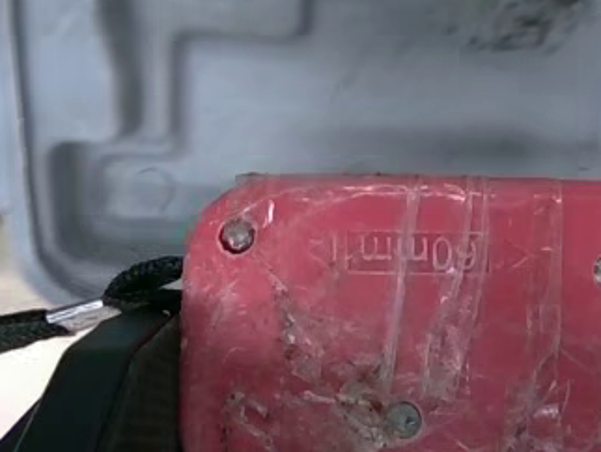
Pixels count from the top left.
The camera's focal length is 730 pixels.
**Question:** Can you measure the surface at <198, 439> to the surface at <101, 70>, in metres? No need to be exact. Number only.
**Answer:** 0.07

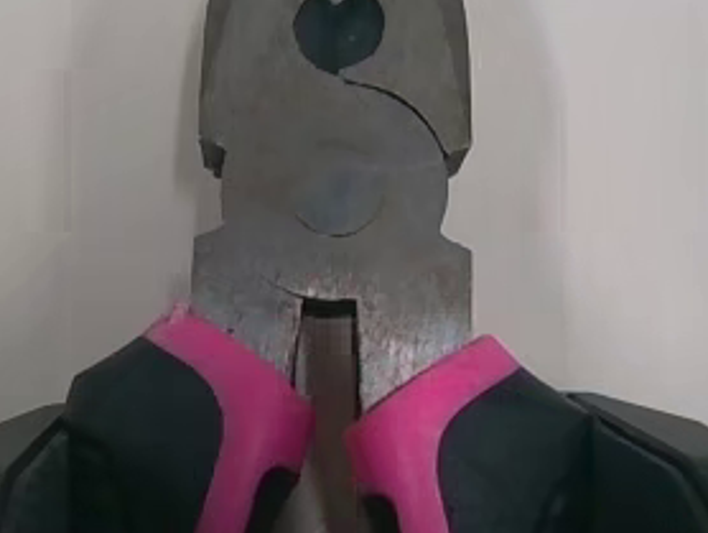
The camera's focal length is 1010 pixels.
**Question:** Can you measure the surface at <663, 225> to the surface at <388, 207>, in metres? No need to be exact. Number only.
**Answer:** 0.03

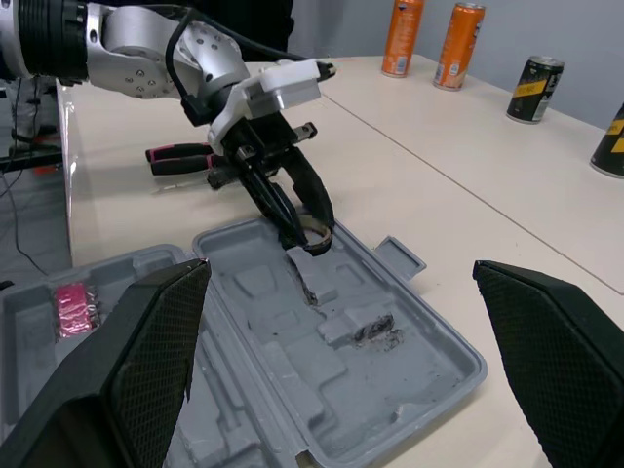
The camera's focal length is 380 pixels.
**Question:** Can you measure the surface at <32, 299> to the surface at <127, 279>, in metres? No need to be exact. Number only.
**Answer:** 0.06

